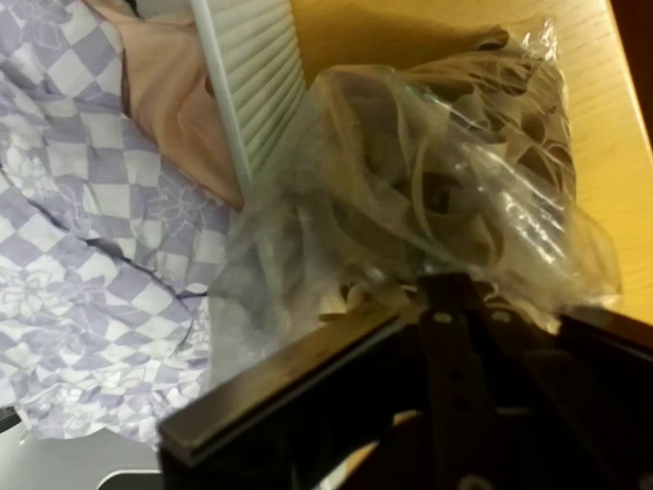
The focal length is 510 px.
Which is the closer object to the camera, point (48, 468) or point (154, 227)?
point (154, 227)

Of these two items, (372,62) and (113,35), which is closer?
(113,35)

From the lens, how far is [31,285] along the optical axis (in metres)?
0.250

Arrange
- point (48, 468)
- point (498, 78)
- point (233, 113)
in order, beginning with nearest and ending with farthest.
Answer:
point (233, 113)
point (498, 78)
point (48, 468)

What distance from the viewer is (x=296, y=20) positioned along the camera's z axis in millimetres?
304

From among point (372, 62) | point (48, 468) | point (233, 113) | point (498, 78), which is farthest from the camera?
point (48, 468)

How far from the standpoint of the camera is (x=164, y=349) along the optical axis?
28.9 centimetres

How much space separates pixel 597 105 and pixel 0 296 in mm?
341

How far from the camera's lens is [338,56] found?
310mm

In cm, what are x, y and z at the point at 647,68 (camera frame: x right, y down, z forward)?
(32.1, -17.7, 48.9)

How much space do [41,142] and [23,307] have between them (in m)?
0.088

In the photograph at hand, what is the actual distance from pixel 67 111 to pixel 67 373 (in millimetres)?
148

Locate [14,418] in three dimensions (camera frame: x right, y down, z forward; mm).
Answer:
(-249, 140, 425)

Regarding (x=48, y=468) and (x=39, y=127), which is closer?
(x=39, y=127)

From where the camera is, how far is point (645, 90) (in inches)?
19.54

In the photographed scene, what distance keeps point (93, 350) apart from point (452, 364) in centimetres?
23.6

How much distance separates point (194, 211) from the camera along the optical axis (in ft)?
0.748

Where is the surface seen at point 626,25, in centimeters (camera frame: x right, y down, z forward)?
(30.8, -22.6, 50.3)

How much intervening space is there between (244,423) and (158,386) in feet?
0.865

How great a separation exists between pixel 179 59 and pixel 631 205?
0.291 m

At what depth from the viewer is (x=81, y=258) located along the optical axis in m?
0.245

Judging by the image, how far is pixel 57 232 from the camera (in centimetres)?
23.9

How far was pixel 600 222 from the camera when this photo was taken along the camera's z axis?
33.5 centimetres
